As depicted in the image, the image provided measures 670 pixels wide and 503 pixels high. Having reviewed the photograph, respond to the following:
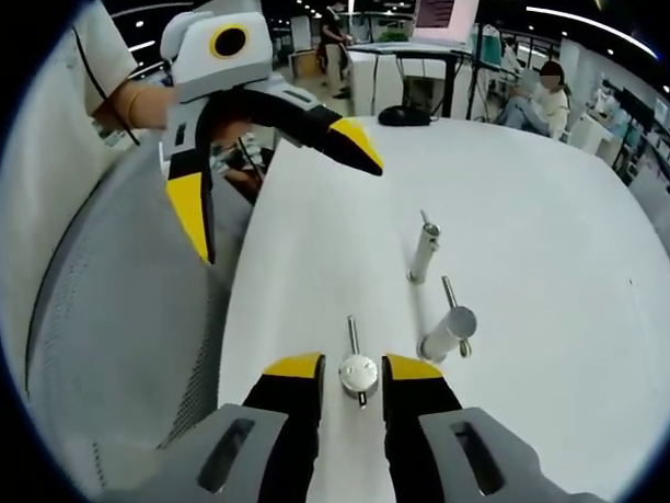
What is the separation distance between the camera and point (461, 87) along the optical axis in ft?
4.43

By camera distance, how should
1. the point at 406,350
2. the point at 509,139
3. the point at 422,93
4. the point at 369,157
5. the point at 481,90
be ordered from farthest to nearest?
the point at 422,93 > the point at 481,90 > the point at 509,139 > the point at 406,350 > the point at 369,157

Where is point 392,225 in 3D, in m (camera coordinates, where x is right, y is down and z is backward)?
(0.061, -0.028, -0.242)

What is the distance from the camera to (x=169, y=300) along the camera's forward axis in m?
0.20

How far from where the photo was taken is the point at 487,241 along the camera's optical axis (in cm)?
21.5

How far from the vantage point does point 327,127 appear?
13.8cm

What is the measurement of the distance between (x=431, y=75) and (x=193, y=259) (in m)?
2.08

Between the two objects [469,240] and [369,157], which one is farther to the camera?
[469,240]

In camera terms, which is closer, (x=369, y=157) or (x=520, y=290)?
(x=369, y=157)

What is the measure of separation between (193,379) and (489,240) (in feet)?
1.23

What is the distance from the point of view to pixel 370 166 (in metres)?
0.14

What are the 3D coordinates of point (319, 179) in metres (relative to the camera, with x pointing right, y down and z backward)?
(-0.022, -0.100, -0.310)

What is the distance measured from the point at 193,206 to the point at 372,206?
0.660 ft

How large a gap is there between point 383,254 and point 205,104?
0.648 feet

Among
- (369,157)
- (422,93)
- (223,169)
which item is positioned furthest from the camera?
(422,93)

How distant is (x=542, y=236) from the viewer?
0.687ft

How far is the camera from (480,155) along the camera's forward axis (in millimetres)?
327

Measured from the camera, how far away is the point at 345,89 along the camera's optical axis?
2.94 meters

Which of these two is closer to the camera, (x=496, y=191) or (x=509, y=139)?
(x=496, y=191)

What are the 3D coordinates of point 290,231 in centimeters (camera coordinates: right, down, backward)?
(-4.9, -2.2, -25.3)

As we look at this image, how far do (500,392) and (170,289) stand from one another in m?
0.32

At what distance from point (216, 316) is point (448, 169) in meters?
0.38

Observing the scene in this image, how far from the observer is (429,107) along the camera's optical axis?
2.00m
